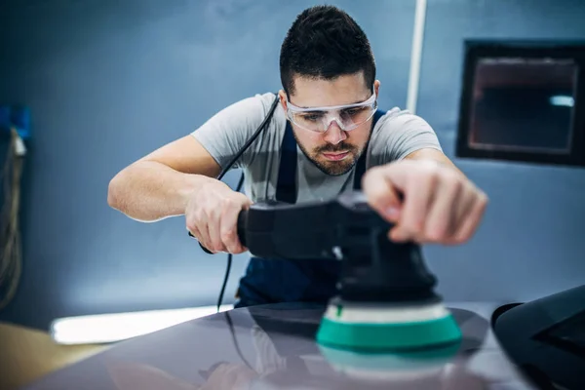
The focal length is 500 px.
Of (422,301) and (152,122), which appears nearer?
(422,301)

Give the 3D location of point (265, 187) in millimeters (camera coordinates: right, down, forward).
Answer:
(-83, -23, 1566)

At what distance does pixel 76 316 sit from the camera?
8.09 feet

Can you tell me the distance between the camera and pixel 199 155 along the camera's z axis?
1.52 meters

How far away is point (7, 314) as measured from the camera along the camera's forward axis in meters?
2.51

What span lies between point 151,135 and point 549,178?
199 centimetres

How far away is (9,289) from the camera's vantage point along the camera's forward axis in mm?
2520

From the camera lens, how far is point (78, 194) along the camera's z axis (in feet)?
8.34

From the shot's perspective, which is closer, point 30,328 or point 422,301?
point 422,301

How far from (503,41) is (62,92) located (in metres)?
2.21

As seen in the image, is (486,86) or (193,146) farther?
(486,86)

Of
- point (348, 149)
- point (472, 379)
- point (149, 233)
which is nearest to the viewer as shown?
point (472, 379)

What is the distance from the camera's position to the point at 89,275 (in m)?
2.49

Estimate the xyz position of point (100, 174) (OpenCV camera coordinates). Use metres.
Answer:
(-0.96, -0.10, 2.52)

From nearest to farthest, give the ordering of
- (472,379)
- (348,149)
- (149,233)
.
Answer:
(472,379)
(348,149)
(149,233)

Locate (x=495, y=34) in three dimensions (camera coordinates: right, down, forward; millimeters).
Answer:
(1005, -793, 2490)

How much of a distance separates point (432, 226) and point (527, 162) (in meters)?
2.26

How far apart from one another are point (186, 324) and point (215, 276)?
5.68 ft

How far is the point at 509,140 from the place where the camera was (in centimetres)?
256

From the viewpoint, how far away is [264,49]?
2.43 meters

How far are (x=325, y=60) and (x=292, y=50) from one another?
13cm

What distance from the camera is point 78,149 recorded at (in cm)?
254

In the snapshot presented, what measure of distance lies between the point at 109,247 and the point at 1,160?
666 mm
